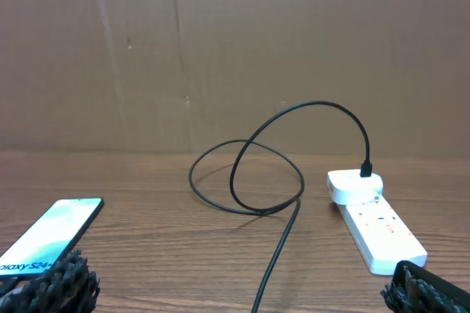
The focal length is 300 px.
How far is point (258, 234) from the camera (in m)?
0.398
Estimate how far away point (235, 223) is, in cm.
42.0
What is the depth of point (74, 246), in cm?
38.2
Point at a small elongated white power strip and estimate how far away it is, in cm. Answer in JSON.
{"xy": [389, 245], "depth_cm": 33.5}
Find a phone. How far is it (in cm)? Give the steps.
Position in the image: (50, 238)
Endpoints: (10, 277), (90, 198)
Apparent span = sqrt((90 - 10)^2 + (277 - 198)^2) = 112 px
Actual span: about 15.1 cm
Depth = focal length * actual span / apparent span = 300 * 15.1 / 112 = 40.4 cm
